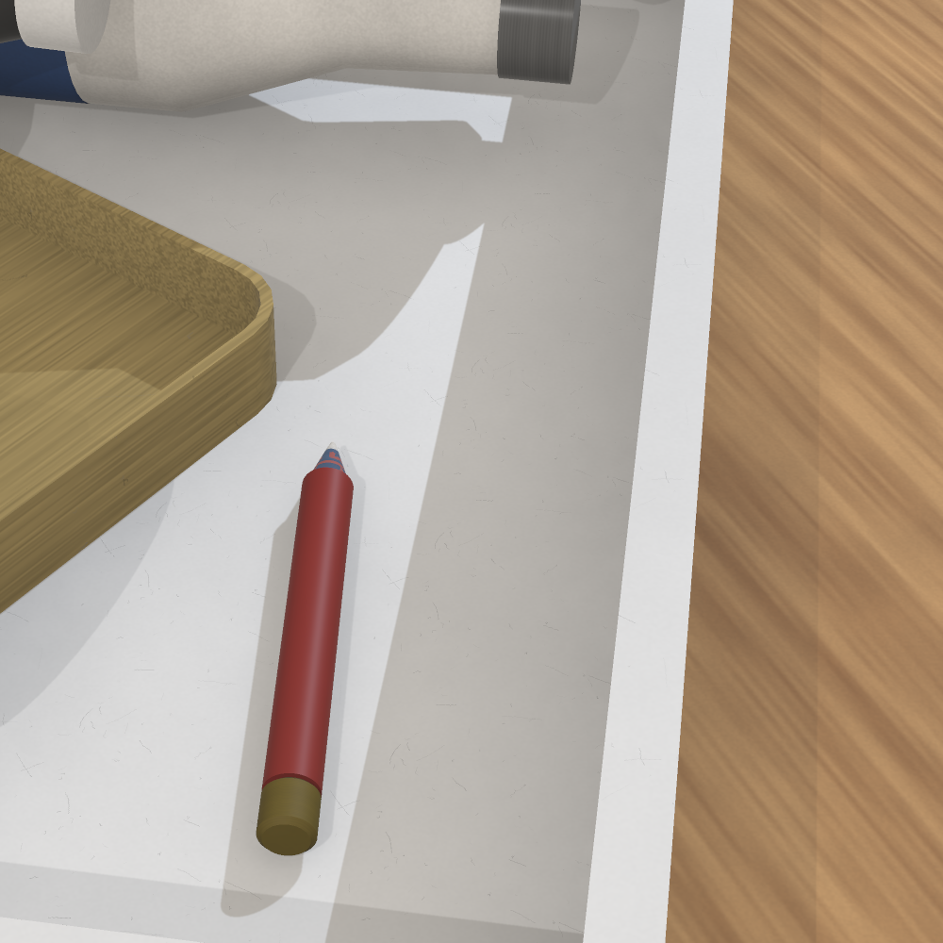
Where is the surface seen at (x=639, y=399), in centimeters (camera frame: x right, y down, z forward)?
(3.5, -1.5, 43.3)

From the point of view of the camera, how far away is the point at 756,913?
1.113ft

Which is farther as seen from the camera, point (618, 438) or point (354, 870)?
point (618, 438)

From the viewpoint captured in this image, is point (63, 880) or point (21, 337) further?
point (21, 337)

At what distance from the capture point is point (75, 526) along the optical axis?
39.0 cm

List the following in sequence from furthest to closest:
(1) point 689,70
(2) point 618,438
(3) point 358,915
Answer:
(2) point 618,438, (1) point 689,70, (3) point 358,915

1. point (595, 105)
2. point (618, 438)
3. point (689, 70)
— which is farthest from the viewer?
point (595, 105)

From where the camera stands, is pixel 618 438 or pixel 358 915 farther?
pixel 618 438

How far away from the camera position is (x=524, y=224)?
0.480 meters

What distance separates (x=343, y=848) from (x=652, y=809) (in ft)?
0.319

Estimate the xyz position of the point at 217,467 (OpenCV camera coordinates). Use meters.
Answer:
(-0.051, -0.001, 0.414)

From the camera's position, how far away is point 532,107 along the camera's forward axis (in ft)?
1.703

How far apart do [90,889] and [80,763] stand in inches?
1.06

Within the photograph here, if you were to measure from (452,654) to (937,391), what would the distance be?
13.2cm

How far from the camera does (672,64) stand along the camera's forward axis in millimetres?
537

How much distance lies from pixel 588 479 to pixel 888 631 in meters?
0.067

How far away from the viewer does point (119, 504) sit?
0.398m

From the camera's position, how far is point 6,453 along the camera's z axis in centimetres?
41.0

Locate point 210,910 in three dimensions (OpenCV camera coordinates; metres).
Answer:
(-0.042, 0.070, 0.333)

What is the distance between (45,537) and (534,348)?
117mm

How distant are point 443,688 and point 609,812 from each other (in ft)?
0.376

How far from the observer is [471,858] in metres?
0.342

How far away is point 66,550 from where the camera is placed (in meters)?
0.390
